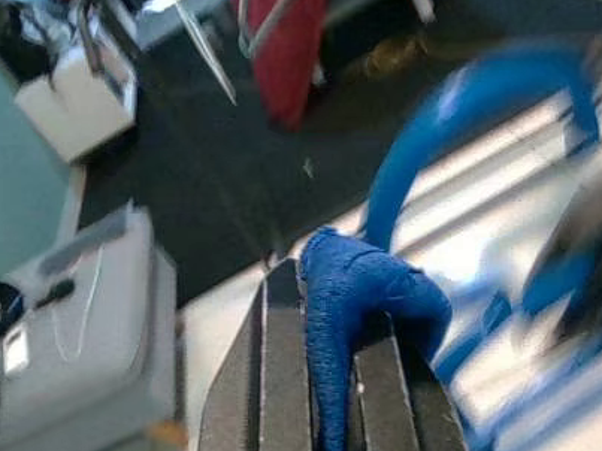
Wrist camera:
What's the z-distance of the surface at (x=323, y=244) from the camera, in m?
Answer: 0.087
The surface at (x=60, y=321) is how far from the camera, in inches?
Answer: 44.3
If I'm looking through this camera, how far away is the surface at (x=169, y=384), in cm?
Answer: 111.6
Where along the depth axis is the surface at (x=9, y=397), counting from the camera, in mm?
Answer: 1032
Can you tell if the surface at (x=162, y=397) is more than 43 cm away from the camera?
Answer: yep
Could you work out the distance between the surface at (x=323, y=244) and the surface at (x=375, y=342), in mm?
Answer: 16
